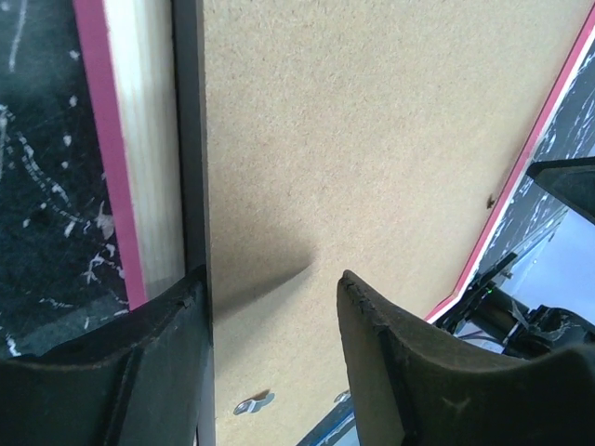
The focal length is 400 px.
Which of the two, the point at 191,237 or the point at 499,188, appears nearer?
the point at 191,237

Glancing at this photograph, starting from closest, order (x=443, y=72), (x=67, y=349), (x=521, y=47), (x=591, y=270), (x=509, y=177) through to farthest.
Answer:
(x=67, y=349) < (x=443, y=72) < (x=521, y=47) < (x=509, y=177) < (x=591, y=270)

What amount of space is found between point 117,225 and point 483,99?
8.08 inches

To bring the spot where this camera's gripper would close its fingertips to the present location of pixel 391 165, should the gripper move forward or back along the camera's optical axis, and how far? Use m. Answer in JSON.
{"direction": "forward", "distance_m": 0.042}

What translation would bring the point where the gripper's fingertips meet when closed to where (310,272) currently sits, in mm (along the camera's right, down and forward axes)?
(14, 4, 38)

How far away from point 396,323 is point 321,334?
15.0 centimetres

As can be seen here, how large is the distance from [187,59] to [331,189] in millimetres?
81

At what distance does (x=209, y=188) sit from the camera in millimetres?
118

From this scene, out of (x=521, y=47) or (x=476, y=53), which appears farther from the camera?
(x=521, y=47)

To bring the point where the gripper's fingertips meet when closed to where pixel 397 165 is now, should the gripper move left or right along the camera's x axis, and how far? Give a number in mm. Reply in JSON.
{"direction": "right", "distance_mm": 56}

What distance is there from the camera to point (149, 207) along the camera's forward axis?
0.398 feet

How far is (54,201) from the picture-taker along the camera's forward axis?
0.359 ft

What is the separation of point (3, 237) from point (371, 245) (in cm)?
16.6

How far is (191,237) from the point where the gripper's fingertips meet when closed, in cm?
3.4

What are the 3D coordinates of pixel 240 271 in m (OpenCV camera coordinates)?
(-0.021, 0.018, 0.148)

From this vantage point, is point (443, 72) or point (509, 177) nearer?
point (443, 72)

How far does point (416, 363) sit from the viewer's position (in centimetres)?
6.5

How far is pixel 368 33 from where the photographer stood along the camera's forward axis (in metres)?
0.14

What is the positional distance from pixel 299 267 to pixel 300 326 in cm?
4.5

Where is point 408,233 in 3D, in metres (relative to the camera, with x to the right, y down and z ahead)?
(0.068, 0.007, 0.250)

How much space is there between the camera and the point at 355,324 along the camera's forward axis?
11.2cm

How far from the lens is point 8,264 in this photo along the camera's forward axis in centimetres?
10.9

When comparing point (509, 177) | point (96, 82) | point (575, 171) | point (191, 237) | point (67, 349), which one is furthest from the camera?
point (509, 177)

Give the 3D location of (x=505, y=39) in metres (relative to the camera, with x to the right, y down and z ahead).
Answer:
(0.108, -0.096, 0.213)

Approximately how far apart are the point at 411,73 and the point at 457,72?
4.3 centimetres

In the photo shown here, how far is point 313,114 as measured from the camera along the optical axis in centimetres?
13.5

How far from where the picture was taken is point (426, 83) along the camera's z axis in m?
0.18
